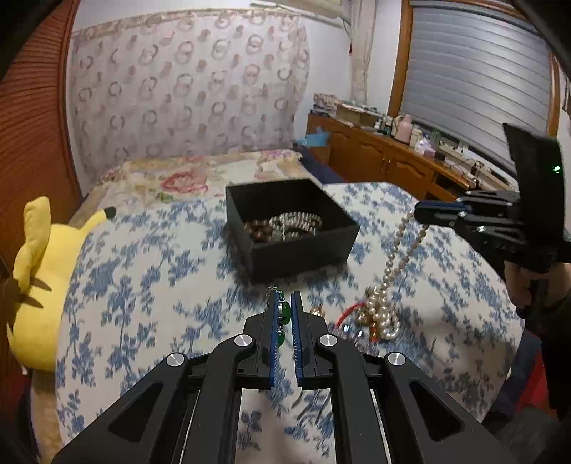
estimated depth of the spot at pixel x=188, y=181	1.03 m
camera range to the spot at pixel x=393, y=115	1.65 m
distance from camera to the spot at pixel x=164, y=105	1.44 m
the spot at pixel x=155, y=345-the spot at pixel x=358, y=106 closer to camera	The spot at pixel x=155, y=345
